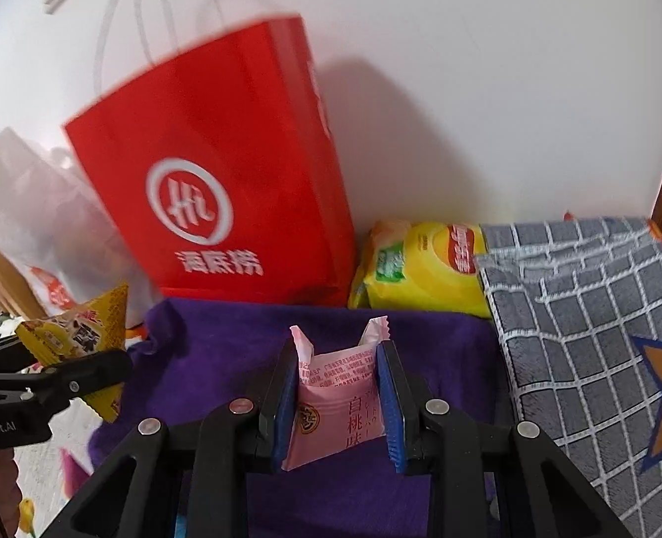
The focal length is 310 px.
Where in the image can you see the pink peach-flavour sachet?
[338,405]

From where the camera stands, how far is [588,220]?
0.782 ft

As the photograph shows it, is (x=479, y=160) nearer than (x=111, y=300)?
No

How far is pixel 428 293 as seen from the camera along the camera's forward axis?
0.265 m

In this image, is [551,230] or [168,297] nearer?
[551,230]

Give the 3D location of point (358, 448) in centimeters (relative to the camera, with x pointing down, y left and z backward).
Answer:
(13.7, -2.0, -20.5)

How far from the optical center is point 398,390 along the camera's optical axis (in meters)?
0.081

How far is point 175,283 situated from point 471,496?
337 millimetres

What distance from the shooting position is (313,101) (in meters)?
0.200

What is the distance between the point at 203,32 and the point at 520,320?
39.2cm

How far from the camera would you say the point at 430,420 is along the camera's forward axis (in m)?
0.068

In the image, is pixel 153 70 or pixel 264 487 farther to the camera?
pixel 264 487

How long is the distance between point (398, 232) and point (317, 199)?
134 mm

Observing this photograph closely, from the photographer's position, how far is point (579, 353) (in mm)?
188

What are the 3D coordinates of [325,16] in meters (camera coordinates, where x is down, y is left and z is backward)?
(-0.232, 0.007, -0.210)

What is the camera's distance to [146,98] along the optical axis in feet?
0.528

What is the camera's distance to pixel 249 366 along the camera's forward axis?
28.2 centimetres

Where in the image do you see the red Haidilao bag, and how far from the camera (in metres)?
[214, 171], 0.201 metres

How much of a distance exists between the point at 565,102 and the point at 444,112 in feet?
0.467
